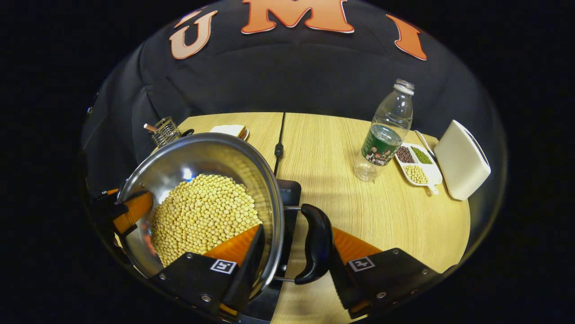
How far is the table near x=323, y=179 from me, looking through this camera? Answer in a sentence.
I'd say 29.6 centimeters.

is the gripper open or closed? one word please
open

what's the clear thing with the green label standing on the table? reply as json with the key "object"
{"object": "bottle"}

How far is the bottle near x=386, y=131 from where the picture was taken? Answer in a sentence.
It's 18.3 centimeters away.

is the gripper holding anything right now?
it doesn't look like it's holding anything, though a black handle sits between its fingers.

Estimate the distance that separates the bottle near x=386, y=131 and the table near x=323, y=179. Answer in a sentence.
That's roughly 16.8 centimeters.

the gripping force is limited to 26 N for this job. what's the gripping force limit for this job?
the gripping force limit is 26 N.

